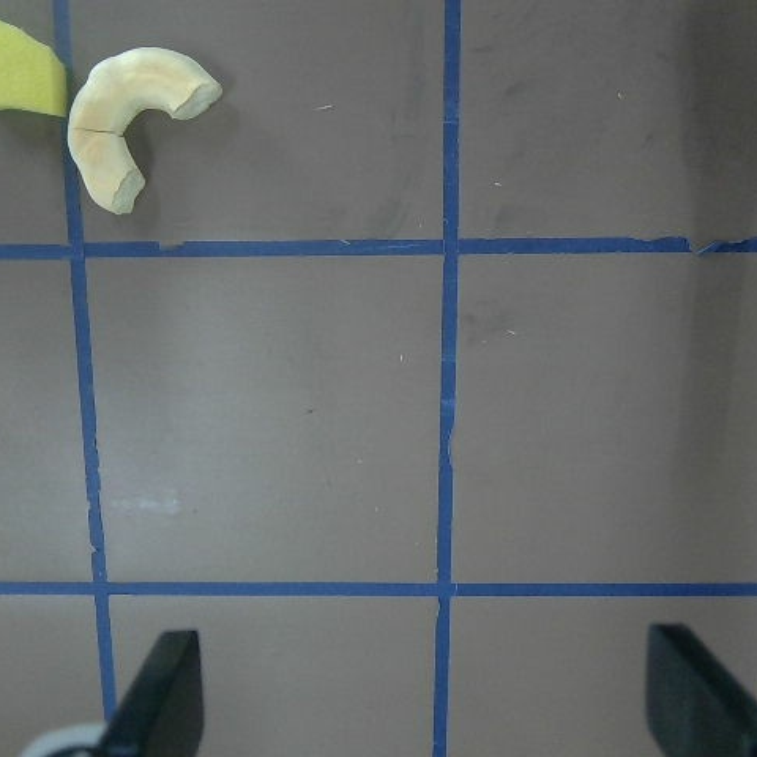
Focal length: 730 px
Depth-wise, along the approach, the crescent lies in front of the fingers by 30.6 centimetres.
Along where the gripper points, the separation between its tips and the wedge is 29.9 centimetres.
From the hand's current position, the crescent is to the left.
